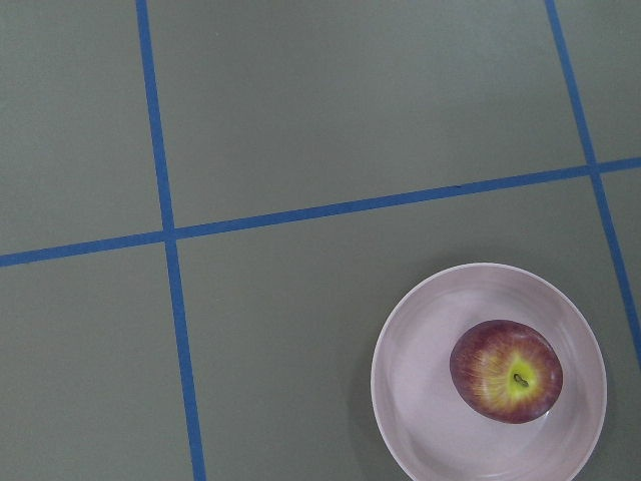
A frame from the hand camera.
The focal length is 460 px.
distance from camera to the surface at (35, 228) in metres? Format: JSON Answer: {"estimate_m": 0.40}
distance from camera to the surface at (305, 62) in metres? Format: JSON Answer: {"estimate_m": 0.44}
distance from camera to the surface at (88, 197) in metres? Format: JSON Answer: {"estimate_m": 0.41}
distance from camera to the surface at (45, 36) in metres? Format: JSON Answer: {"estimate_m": 0.43}
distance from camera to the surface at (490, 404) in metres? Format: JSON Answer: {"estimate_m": 0.34}
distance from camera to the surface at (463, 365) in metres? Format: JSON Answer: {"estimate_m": 0.36}
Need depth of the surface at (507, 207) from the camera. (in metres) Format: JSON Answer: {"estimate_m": 0.43}
